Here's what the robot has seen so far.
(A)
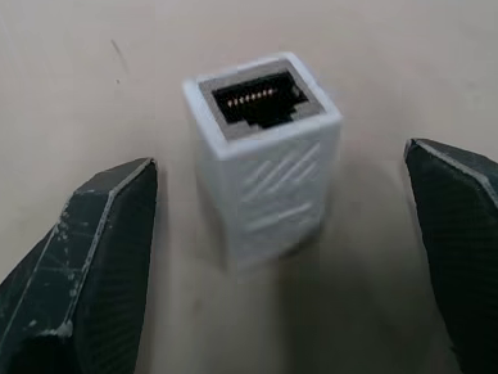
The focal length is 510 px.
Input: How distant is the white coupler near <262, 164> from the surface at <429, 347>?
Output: about 0.043 meters
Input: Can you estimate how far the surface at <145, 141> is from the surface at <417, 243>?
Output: about 0.061 meters
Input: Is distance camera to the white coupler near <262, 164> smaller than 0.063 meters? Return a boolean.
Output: false
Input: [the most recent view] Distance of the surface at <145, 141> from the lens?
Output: about 0.113 meters
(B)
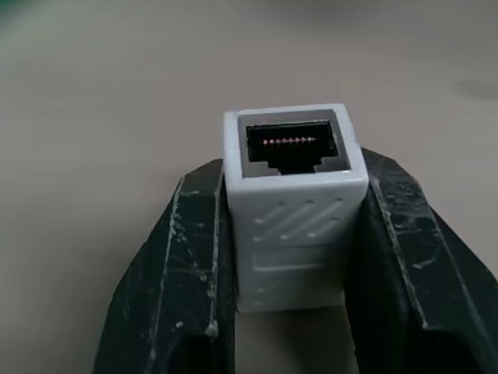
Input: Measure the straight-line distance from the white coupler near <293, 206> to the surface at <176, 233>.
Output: about 0.017 meters
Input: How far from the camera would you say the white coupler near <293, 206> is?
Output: about 0.074 meters
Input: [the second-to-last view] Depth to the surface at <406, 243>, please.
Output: about 0.102 meters
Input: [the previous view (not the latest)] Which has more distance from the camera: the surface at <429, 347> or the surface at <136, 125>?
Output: the surface at <136, 125>
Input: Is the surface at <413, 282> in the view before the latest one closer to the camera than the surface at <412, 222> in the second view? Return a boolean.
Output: false
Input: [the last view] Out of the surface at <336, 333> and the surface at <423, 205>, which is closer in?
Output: the surface at <423, 205>
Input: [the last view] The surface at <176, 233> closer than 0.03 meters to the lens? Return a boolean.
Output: false
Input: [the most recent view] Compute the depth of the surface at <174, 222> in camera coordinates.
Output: about 0.072 meters
